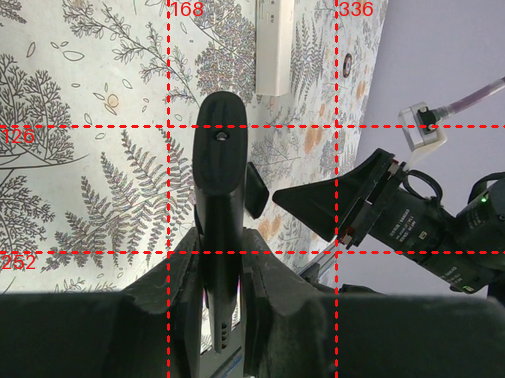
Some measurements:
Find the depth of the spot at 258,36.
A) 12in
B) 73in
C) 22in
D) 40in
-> A
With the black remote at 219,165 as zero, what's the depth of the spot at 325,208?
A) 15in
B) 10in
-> B
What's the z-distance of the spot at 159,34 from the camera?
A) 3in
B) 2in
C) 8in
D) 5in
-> C
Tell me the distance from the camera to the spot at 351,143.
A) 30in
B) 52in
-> A
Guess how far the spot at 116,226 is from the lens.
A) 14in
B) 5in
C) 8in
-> C
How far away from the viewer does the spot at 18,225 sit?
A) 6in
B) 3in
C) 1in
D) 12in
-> A
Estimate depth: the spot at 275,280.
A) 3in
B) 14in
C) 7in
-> A
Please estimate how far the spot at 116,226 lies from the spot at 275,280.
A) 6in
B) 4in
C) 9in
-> A
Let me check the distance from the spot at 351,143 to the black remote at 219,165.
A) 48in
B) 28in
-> B
